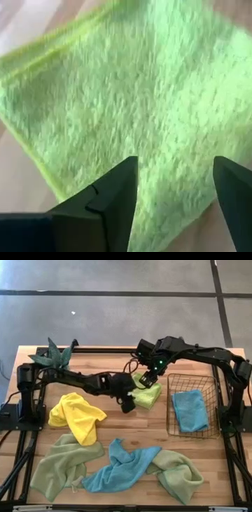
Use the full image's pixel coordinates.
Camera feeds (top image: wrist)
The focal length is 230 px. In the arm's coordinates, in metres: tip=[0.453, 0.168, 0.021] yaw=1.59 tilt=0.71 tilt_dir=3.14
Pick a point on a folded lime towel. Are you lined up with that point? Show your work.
Folded lime towel: pixel (150, 98)
Spot straight below the gripper: (175, 176)
Offset right in the picture ≈ -0.014 m
Offset up in the picture ≈ 0.044 m
Picture right, in the arm's axes = (cos(yaw), sin(yaw)) = (cos(1.59), sin(1.59)) = (-0.019, 1.000)
Picture up, in the arm's axes = (-sin(yaw), cos(yaw)) = (-1.000, -0.019)
Move = offset right × picture right + offset up × picture up = -0.014 × (-0.019, 1.000) + 0.044 × (-1.000, -0.019) = (-0.044, -0.015) m
New position = tip + move = (0.453, 0.168) + (-0.044, -0.015) = (0.409, 0.153) m
Distance to move = √((-0.044)² + (-0.015)²) = 0.046 m
Lined up (within 0.02 m)? 0.046 ≥ 0.02, so no
